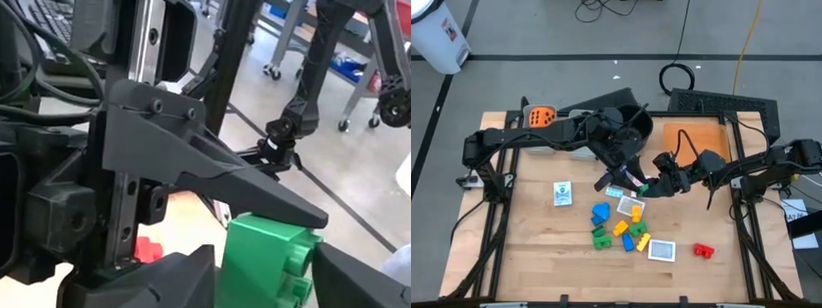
Along the camera's viewing axis, the green block seen at (x=265, y=270) is 103 mm out.
